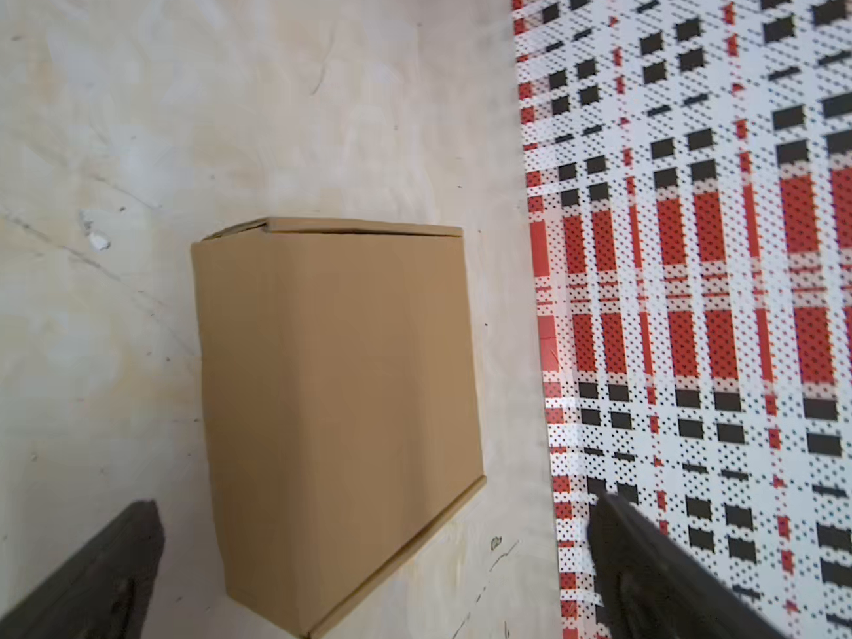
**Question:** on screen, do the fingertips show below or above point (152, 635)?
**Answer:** above

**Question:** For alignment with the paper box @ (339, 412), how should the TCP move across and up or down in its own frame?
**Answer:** left: 0.4 inches, down: 1.7 inches

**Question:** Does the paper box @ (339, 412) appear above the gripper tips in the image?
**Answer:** yes

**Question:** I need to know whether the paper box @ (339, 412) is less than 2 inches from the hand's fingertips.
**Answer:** no

